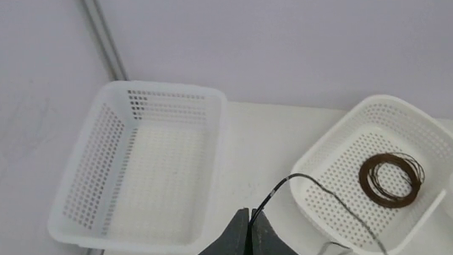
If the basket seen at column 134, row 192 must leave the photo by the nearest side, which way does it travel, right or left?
left
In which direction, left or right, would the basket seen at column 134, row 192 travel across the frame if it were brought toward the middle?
right
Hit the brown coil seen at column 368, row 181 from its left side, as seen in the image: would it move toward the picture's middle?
no
